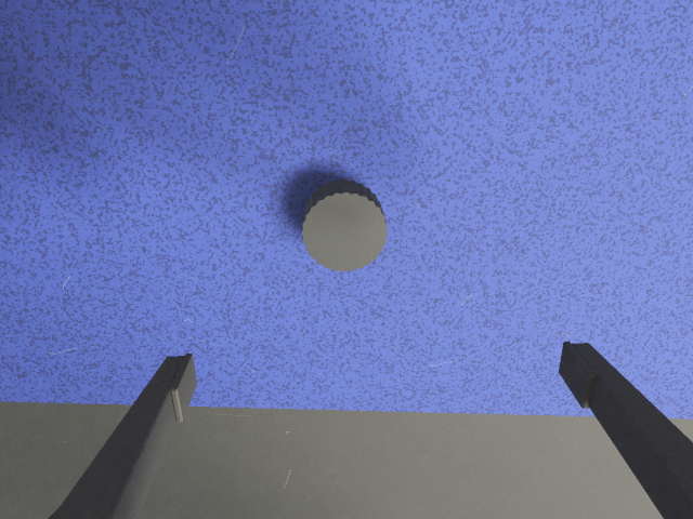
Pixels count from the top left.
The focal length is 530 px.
Which side of the fingers is the cap on, and how far over?
=> left by 0.3 inches
The gripper must shift which way to line up with the point at (670, 417), left or right?
=> right
How far ahead along the tool axis is the cap from the TCP?
=> 2.4 inches
how much to nudge the hand left or right for the point at (208, 426)
=> left by 2.8 inches
To center the gripper on the point at (607, 347), go left or right?
=> right
How far ahead of your fingertips is the point at (607, 347), counting only the way the gripper faces?
=> 3.2 inches
